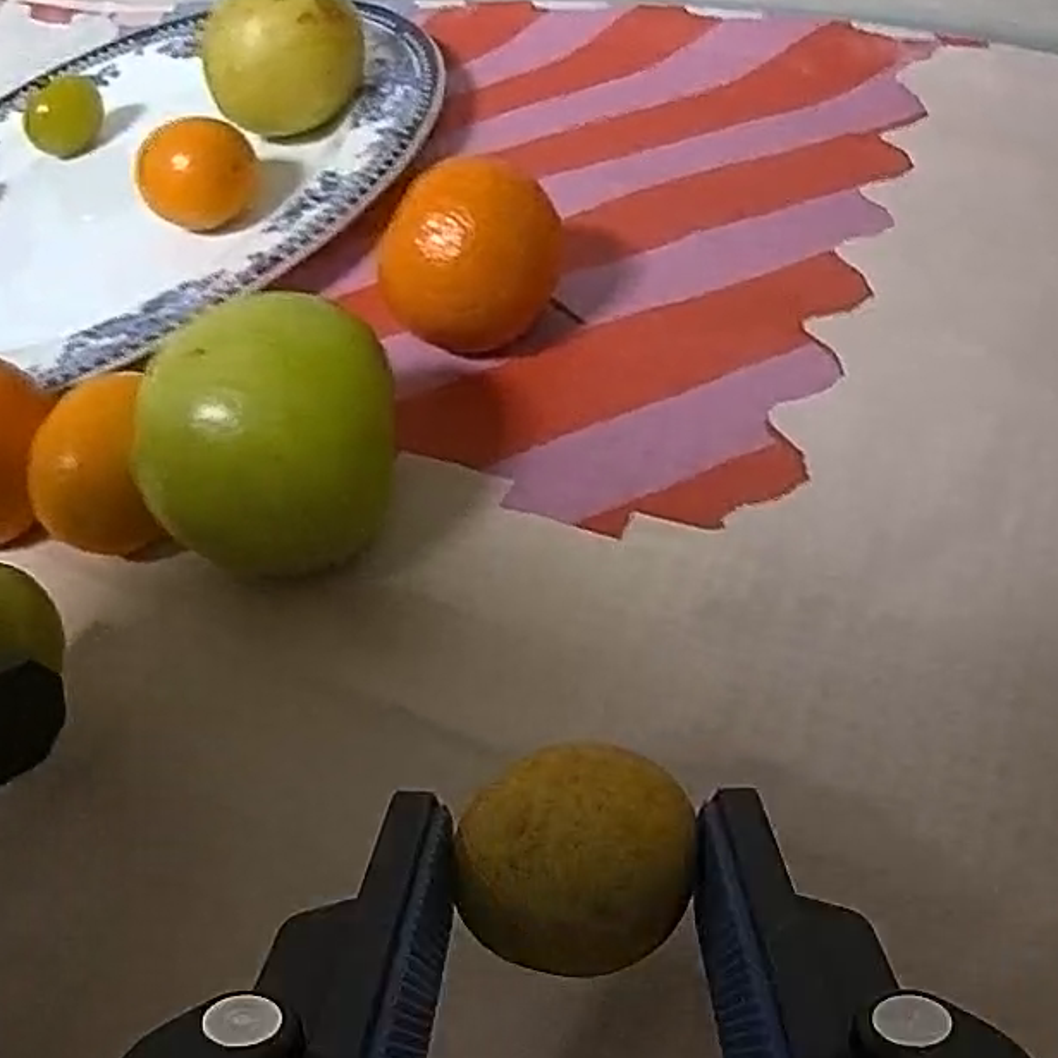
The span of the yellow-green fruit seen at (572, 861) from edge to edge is 2.6 centimetres.
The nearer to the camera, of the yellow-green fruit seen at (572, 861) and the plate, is the yellow-green fruit.
